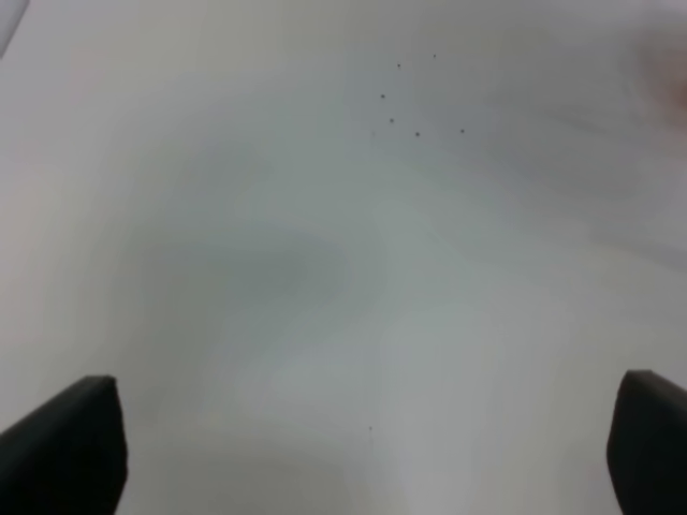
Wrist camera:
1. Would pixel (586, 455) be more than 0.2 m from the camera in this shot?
yep
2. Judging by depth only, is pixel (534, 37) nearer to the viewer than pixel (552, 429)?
nope
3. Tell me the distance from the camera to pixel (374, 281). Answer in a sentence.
It's 0.448 m away.
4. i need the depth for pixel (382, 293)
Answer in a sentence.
Pixel (382, 293) sits about 0.444 m away.
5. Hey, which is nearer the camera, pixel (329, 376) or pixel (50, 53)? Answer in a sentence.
The nearer one is pixel (329, 376).
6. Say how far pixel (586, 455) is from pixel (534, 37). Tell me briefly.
Just about 0.350 m.
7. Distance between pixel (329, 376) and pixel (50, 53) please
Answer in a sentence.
My estimate is 0.359 m.
